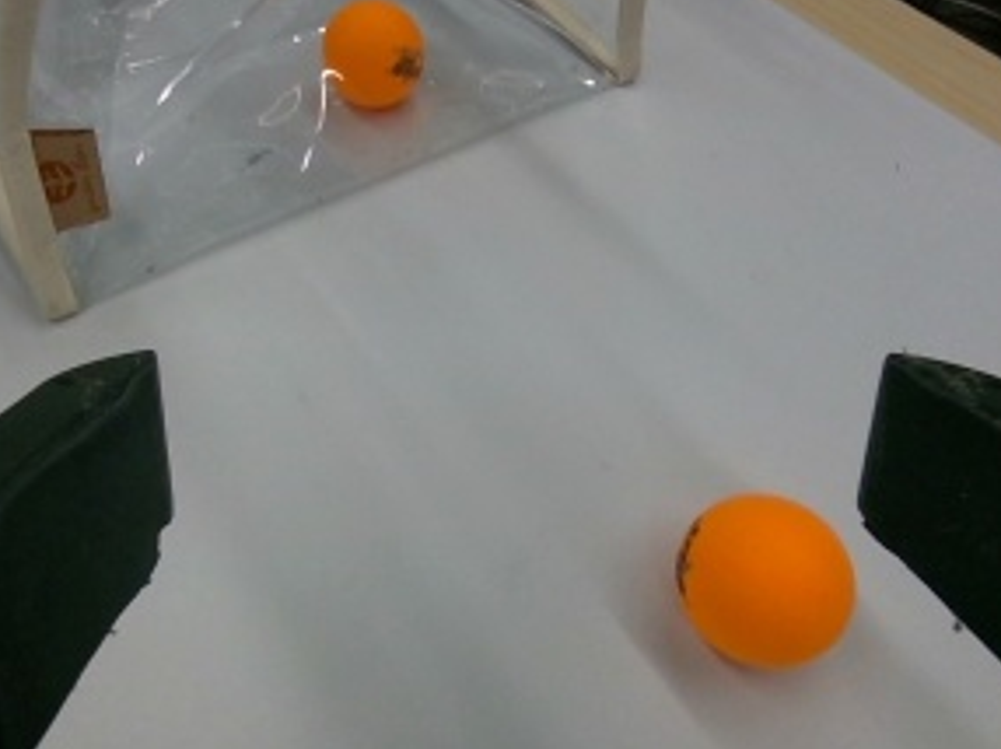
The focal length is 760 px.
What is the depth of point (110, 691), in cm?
17.9
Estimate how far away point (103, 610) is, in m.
0.07
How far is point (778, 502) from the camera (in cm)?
18.0
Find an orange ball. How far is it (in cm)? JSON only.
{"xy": [764, 554], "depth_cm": 16.9}
